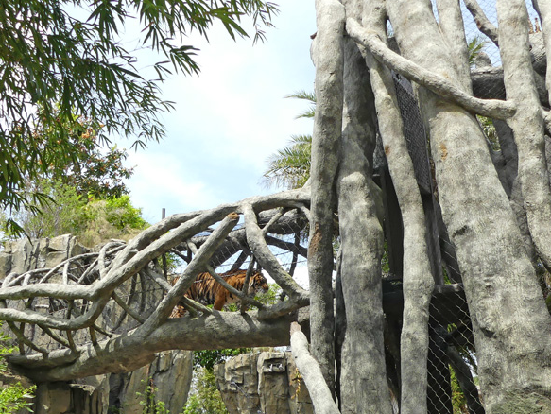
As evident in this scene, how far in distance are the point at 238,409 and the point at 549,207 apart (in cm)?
1106

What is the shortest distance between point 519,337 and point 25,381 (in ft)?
21.0

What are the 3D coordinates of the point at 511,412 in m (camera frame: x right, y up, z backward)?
(0.96, -0.84, -2.70)

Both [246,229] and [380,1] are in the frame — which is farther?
[246,229]

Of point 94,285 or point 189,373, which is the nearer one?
point 94,285

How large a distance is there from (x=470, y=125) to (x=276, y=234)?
10.4 feet

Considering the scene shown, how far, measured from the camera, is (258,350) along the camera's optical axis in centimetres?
1389

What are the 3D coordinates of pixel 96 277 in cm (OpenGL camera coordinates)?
(-214, -84, -790)

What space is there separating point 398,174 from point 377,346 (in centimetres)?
94

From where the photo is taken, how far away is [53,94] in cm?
479

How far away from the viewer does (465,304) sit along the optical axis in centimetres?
414

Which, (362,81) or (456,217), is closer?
(456,217)

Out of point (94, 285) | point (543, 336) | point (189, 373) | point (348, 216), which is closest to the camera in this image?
point (543, 336)

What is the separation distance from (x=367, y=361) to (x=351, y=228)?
30.8 inches

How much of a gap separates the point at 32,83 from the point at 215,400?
1061cm

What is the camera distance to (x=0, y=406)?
19.1ft

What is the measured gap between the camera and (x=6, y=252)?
11.6m

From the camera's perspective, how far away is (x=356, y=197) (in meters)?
3.96

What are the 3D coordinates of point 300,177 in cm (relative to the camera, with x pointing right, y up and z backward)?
(47, 57, -1296)

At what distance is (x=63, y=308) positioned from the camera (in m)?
8.36

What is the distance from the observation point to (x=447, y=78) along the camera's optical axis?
346 cm

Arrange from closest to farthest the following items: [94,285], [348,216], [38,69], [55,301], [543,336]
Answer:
[543,336] < [348,216] < [38,69] < [94,285] < [55,301]

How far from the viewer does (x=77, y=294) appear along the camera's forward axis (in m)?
6.20
